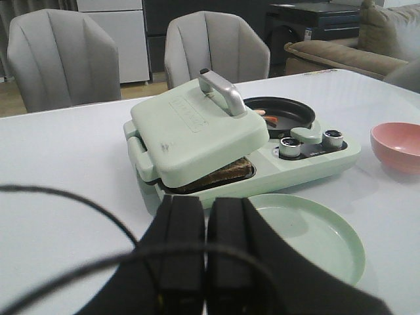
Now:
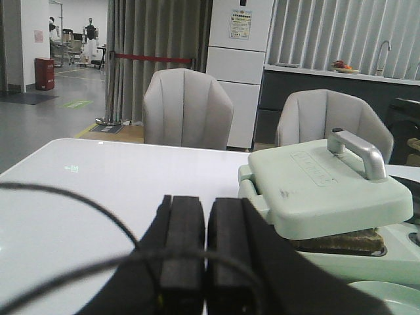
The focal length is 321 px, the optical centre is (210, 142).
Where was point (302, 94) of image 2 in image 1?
[182, 20]
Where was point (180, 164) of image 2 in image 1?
[67, 129]
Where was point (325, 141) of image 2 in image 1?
[197, 81]
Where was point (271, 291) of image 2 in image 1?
on the gripper
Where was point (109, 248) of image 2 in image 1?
[6, 244]
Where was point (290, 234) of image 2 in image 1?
[174, 183]
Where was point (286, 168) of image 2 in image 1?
[165, 119]
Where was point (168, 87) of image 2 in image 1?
[33, 35]
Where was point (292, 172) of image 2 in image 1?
[170, 122]
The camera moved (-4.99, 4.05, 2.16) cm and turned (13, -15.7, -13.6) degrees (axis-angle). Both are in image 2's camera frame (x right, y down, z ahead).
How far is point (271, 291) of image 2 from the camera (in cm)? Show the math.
Same point in image 1: it moves with the camera, so can't triangulate
Depth by eye: about 6.7 cm
